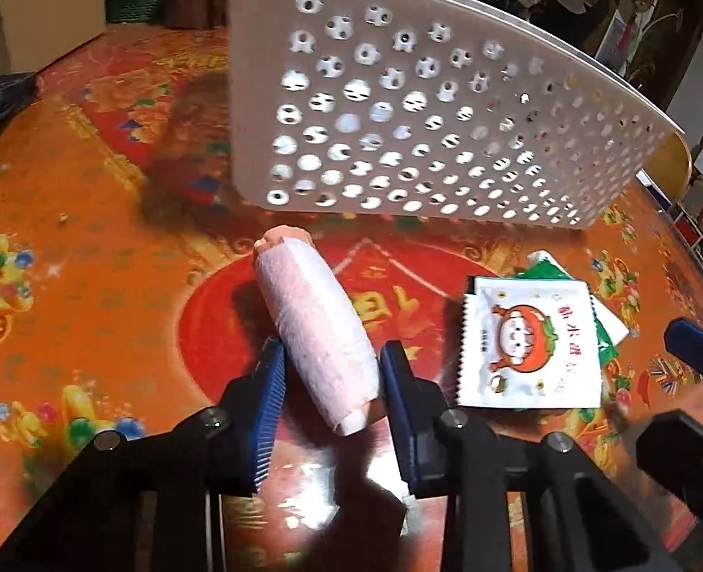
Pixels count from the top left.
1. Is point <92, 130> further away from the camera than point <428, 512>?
Yes.
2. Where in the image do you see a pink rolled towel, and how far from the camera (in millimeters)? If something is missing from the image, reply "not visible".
<320, 339>, 109 millimetres
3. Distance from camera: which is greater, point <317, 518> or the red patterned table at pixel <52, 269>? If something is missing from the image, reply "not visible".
The red patterned table at pixel <52, 269>.
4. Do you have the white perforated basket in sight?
Yes.
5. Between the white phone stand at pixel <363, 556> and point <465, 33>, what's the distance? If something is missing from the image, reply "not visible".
not visible
